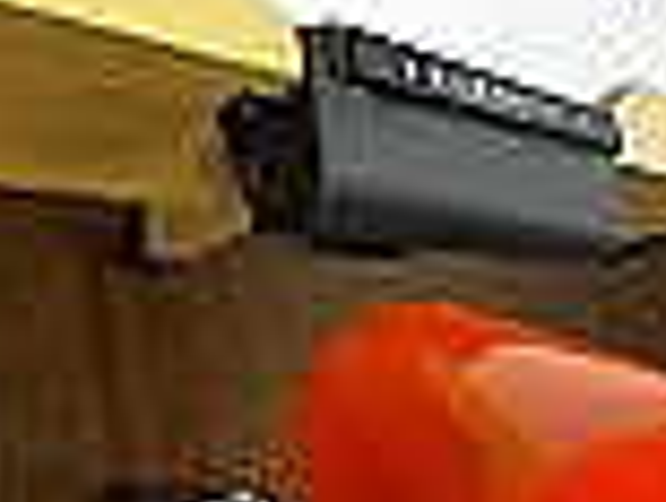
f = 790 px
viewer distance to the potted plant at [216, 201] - Potted plant not found.
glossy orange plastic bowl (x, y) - [566, 454]
